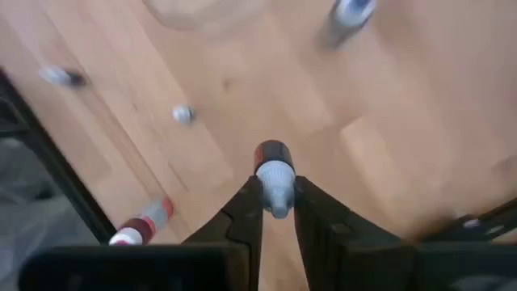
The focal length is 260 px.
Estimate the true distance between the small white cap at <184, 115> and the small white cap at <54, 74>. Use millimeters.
Approx. 160 mm.
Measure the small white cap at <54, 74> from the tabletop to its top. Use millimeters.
Approx. 38 mm.
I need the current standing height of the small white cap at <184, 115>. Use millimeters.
Approx. 24 mm.
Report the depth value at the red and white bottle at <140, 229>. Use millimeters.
Approx. 284 mm.
